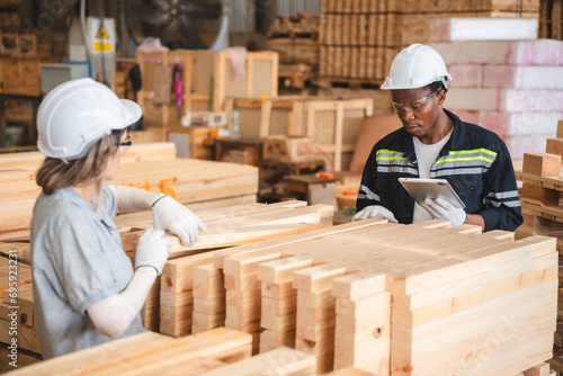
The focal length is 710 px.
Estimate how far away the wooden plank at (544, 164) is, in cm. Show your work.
Opposite edges: (522, 164), (560, 165)
Real size ≈ 23.5 cm
Size in the image = √((560 - 522)² + (165 - 164)²) = 38 px
Depth = focal length × real size / size in the image = 710 × 23.5 / 38 = 439.1 cm
